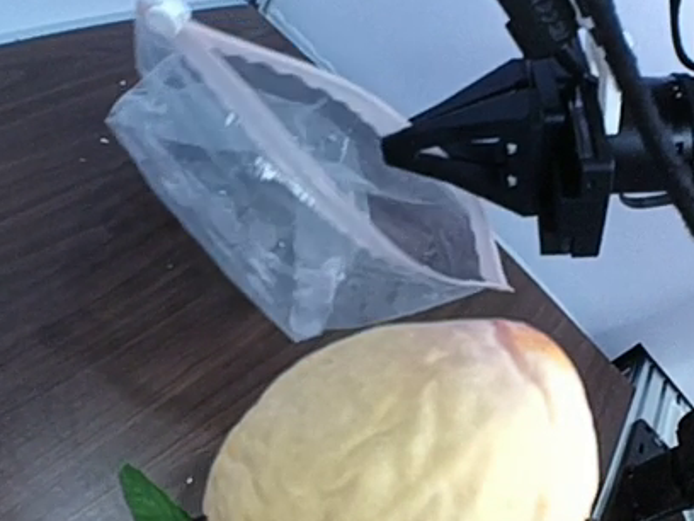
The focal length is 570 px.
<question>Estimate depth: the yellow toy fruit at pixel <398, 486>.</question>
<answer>7.3 cm.</answer>
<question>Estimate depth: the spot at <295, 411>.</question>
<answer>8.7 cm.</answer>
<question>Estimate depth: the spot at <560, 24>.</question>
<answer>18.7 cm.</answer>
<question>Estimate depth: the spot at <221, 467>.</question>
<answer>8.7 cm.</answer>
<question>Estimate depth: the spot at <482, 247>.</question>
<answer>31.8 cm.</answer>
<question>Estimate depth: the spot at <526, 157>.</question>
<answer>23.8 cm.</answer>
